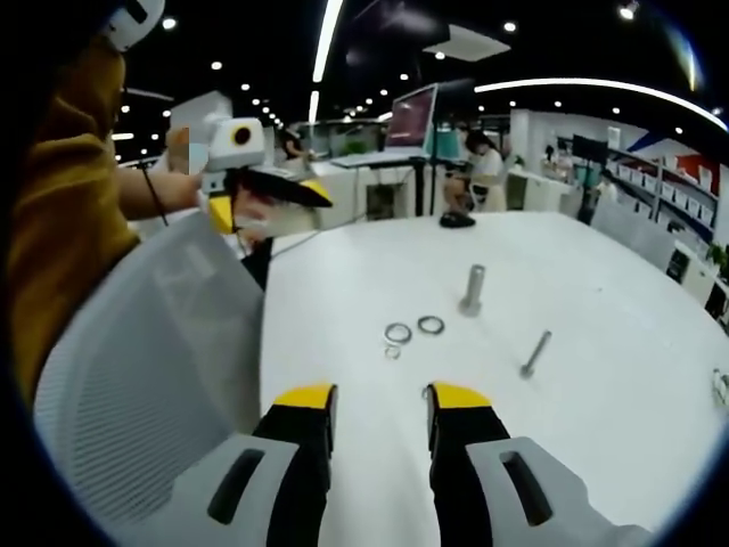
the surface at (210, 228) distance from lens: 285 mm
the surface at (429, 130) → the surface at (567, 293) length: 576 mm
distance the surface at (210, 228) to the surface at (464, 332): 371 mm
